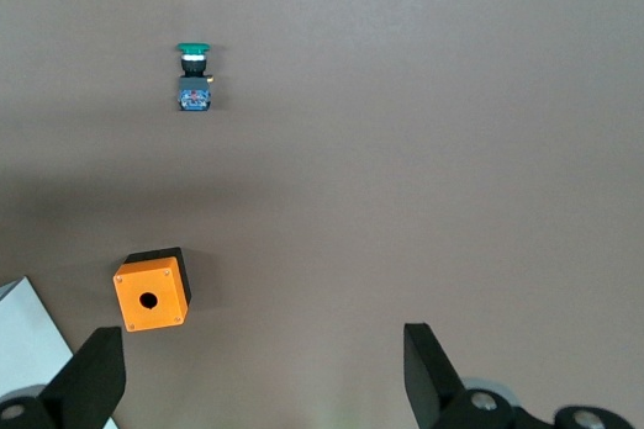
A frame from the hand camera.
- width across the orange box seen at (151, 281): 0.087 m
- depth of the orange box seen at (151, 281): 0.579 m
